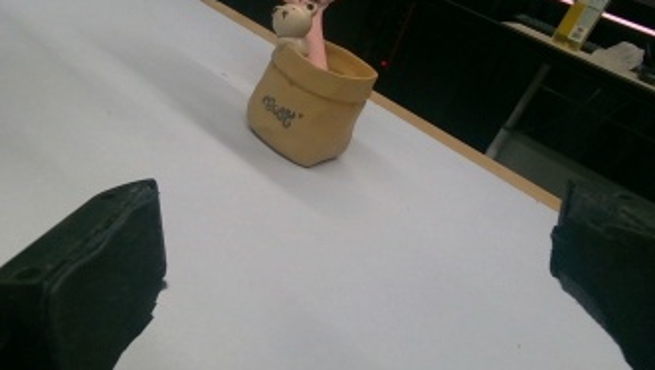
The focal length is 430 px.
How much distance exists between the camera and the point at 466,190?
0.389 meters

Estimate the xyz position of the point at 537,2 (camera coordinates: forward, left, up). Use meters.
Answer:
(1.442, -0.714, 0.620)

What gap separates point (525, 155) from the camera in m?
1.658

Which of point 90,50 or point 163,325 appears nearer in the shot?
point 163,325

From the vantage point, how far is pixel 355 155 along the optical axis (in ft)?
1.219

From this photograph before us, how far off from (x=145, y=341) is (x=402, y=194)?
224mm

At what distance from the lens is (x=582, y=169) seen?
5.208ft

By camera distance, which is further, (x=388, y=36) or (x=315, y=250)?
(x=388, y=36)

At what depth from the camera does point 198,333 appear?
18.2 centimetres

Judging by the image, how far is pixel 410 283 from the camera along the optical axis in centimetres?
25.6

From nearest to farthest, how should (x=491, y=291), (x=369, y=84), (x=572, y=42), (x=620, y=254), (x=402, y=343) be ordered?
(x=620, y=254) < (x=402, y=343) < (x=491, y=291) < (x=369, y=84) < (x=572, y=42)

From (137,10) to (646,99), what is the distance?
1.037m

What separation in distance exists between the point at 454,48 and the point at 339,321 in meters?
1.734

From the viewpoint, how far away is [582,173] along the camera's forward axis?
1.588m

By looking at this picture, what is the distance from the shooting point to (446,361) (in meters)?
0.217

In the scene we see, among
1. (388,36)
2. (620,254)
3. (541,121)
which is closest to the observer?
(620,254)

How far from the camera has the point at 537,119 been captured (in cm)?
164.6

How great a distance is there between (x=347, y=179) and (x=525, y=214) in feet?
0.585

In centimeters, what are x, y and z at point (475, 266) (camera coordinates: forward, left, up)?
(29.5, -10.1, -5.5)

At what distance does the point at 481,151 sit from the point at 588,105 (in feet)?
1.336

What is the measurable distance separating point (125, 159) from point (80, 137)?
0.108 ft

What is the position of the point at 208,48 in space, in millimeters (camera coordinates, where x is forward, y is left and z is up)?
(464, 130, 150)

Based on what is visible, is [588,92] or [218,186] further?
[588,92]
